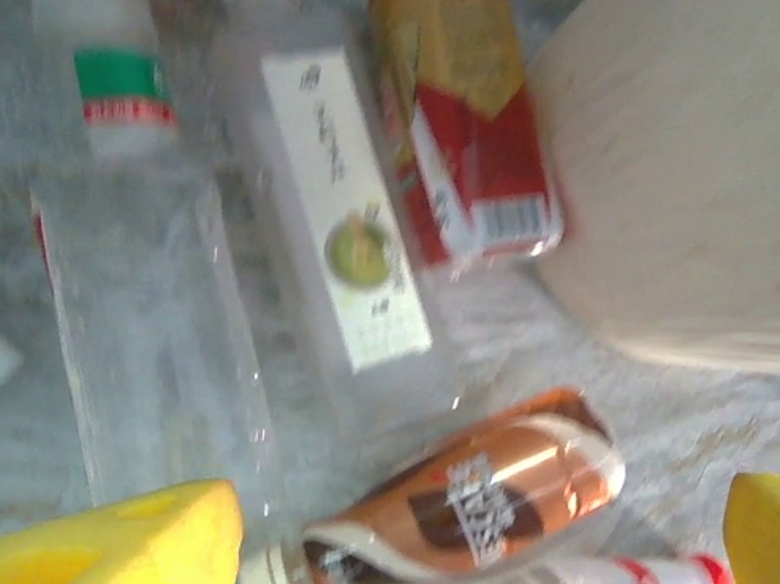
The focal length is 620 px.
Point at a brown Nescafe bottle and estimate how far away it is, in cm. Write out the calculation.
Position in the image: (507, 483)
Opposite edges: (403, 470), (454, 576)
Size in pixels = √((454 - 403)² + (576 - 470)²) = 118 px
Actual size ≈ 4.7 cm
Depth = focal length × actual size / size in pixels = 620 × 4.7 / 118 = 24.7 cm
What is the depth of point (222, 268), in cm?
26.9
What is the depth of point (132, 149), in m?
0.238
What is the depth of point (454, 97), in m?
0.258
